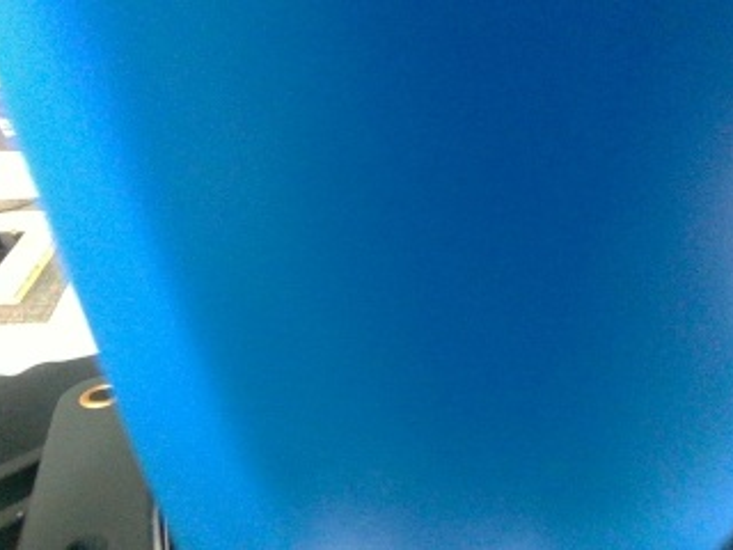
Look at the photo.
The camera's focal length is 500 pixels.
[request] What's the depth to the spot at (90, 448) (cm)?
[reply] 6
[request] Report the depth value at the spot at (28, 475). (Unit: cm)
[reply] 7
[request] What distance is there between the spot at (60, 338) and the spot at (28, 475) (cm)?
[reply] 138
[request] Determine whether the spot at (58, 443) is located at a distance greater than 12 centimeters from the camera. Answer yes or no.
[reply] no
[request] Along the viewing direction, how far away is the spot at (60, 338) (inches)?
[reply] 48
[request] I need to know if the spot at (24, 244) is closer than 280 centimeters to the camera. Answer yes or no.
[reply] yes
